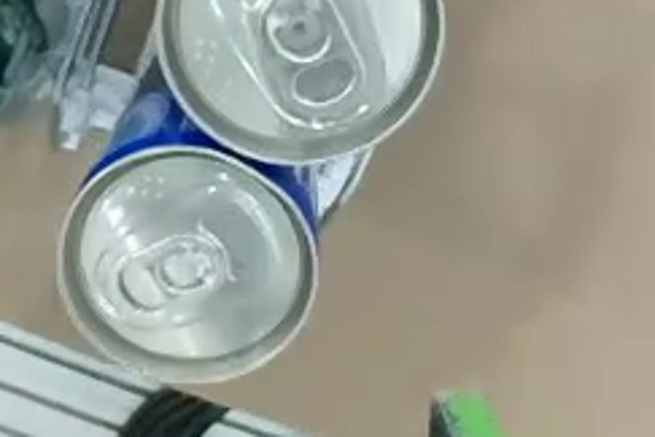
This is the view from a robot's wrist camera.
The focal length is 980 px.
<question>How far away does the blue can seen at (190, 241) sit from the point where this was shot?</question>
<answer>The camera sees the blue can seen at (190, 241) at a depth of 18.7 cm.</answer>
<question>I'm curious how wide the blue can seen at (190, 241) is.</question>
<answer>A gripper closing on the blue can seen at (190, 241) needs an opening of about 5.1 cm.</answer>
